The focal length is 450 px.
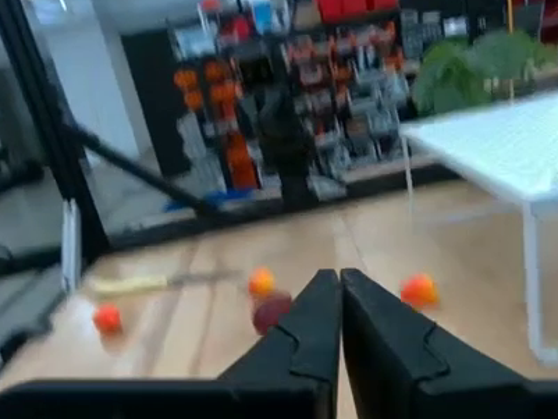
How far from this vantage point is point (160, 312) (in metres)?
0.548

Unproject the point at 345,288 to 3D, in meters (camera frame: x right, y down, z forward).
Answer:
(0.014, 0.016, 0.092)

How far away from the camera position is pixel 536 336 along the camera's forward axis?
32.1 cm

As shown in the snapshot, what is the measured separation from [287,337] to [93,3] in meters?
4.653

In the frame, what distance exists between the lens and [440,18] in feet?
12.152

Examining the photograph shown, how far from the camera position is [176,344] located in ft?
1.548

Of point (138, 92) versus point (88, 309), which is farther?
point (138, 92)

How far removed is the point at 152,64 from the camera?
4086 mm

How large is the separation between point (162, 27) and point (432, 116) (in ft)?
12.915

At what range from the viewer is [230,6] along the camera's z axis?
2.741 meters

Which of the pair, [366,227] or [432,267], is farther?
[366,227]

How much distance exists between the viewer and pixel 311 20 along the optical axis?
2.282 meters

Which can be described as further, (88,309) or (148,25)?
(148,25)

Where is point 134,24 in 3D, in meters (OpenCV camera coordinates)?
(-1.299, -1.663, 4.051)

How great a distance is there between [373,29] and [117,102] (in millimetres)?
2841

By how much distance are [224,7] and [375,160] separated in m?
1.325

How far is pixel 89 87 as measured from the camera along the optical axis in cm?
423.3

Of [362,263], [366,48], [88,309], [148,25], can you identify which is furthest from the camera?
[148,25]

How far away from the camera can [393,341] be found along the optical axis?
0.068 metres

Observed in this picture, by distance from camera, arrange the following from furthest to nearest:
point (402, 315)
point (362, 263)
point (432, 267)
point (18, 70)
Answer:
point (18, 70) > point (362, 263) > point (432, 267) > point (402, 315)

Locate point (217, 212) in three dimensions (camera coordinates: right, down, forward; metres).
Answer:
(-0.105, 0.005, 0.776)

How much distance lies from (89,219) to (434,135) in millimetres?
574

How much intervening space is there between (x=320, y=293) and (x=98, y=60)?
460.8 cm
